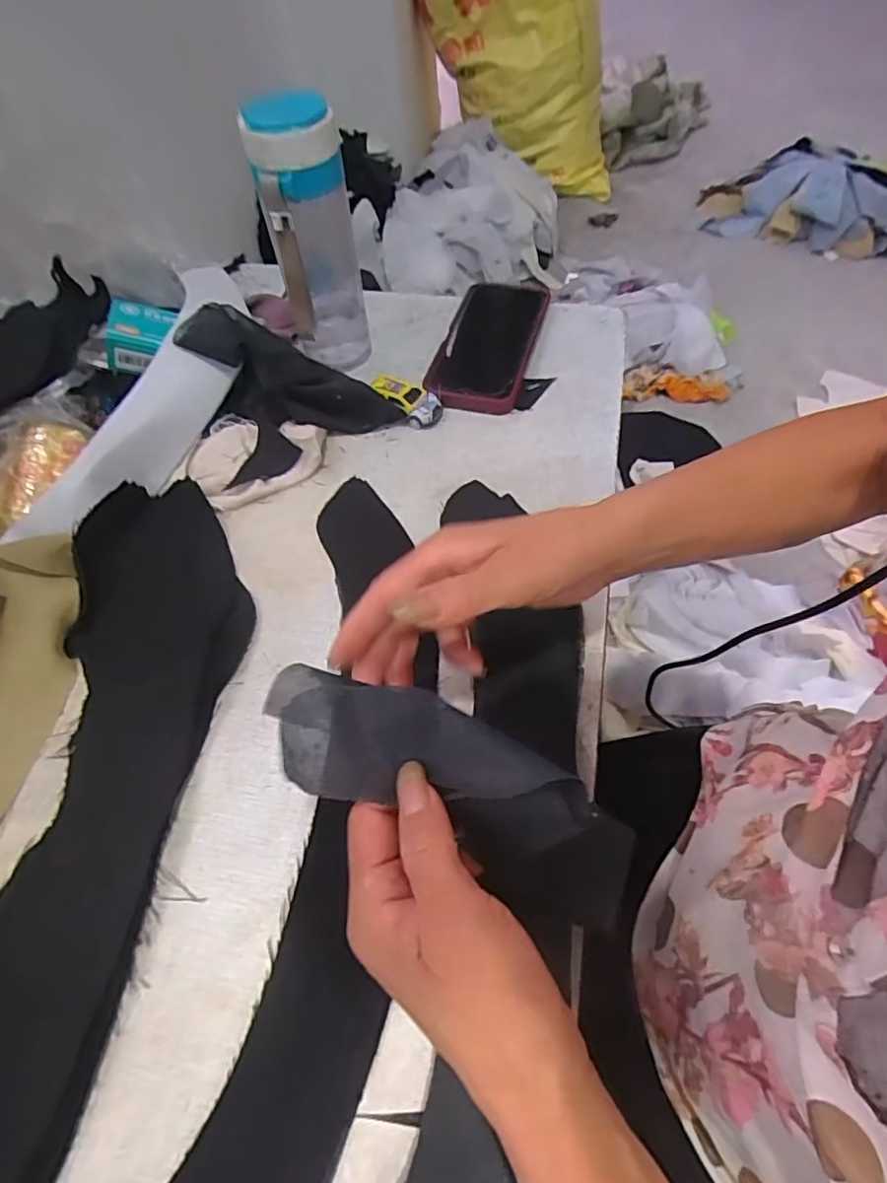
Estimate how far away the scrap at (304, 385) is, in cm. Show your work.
Opposite edges: (227, 483), (407, 419)
Physical span: about 15.6 cm
Apparent span = sqrt((407 - 227)^2 + (483 - 419)^2) = 191 px
Focal length: about 600 px
Distance = focal length * physical span / apparent span = 600 * 15.6 / 191 = 49.0 cm
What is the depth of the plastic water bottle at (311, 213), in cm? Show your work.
Opposite edges: (276, 93), (354, 369)
Physical span: about 22.3 cm
Apparent span = sqrt((354 - 276)^2 + (369 - 93)^2) = 287 px
Distance = focal length * physical span / apparent span = 600 * 22.3 / 287 = 46.6 cm
